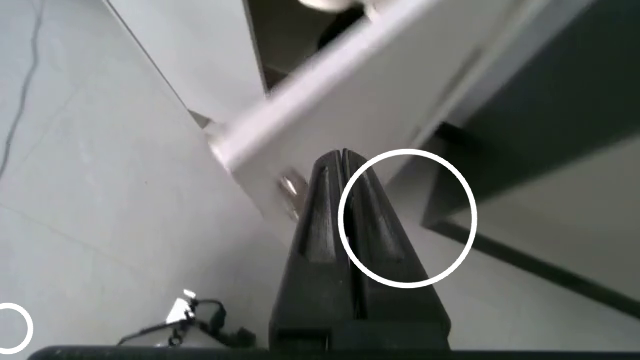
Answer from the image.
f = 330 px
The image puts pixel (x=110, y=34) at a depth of 112 centimeters.
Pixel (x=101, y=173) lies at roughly 101 centimeters from the camera.
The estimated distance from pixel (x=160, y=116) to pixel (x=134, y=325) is 63 centimeters.
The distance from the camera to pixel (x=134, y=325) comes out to 91 centimeters.
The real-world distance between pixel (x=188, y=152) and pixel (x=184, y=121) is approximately 11 centimeters.
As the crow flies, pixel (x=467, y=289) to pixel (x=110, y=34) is 140 centimeters.
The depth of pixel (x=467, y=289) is 91 centimeters.
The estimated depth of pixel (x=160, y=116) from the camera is 104 centimeters.
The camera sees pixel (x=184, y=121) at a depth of 104 centimeters.
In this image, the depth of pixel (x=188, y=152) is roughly 101 centimeters.
